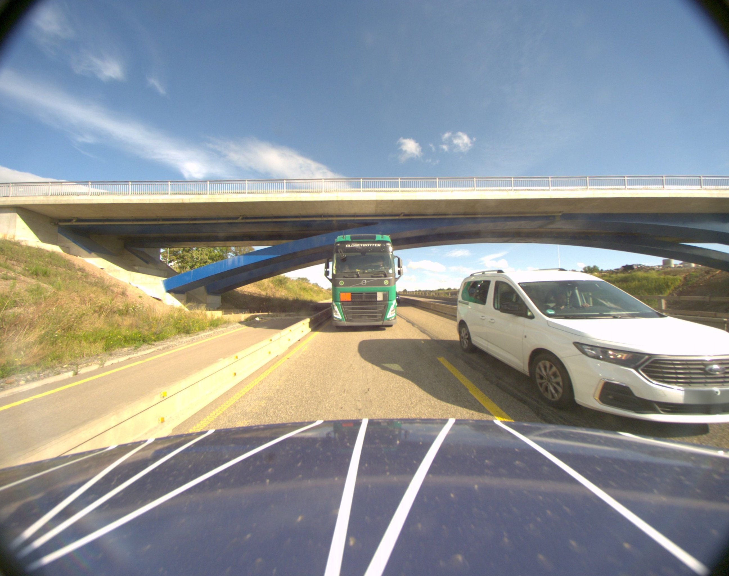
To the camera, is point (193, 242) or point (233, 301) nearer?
point (193, 242)

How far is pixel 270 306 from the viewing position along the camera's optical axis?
2959 cm

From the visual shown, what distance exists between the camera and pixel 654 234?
20982mm

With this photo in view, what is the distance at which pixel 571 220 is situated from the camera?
19.1 m

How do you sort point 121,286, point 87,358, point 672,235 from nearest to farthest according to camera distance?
point 87,358 < point 121,286 < point 672,235

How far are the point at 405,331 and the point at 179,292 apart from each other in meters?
18.9

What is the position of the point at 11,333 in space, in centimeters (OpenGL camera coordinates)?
(-905, -109, -654)

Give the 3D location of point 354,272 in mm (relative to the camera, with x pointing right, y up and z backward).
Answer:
(-492, 795, -11207)

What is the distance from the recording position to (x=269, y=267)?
23.7m

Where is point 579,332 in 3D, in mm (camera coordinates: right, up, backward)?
(3041, -596, -3645)

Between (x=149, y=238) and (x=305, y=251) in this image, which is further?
(x=149, y=238)

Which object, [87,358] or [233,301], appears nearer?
[87,358]

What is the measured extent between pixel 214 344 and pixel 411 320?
344 inches

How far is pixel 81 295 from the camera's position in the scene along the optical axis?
1011cm

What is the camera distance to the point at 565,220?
19069 millimetres

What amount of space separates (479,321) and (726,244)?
3209cm

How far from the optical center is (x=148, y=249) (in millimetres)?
26393

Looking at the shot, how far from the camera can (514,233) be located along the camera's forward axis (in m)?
23.6

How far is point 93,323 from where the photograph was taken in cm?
743

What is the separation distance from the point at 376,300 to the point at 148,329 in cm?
794

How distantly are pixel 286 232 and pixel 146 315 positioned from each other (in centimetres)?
1240

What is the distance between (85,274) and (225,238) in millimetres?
9404

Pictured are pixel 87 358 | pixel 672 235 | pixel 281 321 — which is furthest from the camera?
pixel 672 235
